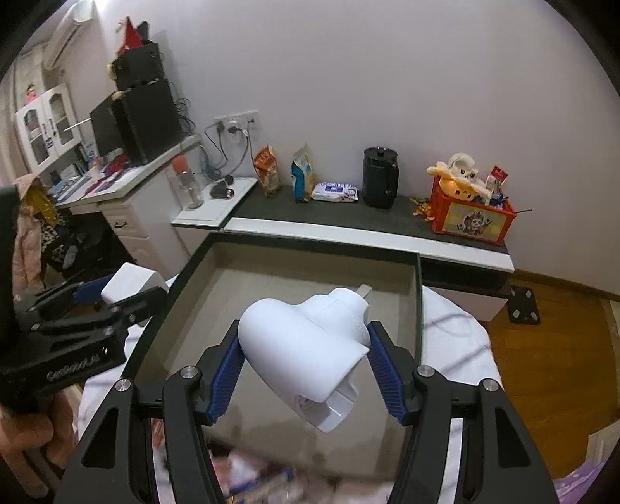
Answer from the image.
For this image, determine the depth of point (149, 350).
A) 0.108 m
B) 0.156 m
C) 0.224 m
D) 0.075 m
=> C
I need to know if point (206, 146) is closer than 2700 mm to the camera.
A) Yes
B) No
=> A
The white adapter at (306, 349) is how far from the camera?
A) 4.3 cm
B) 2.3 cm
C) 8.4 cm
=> C
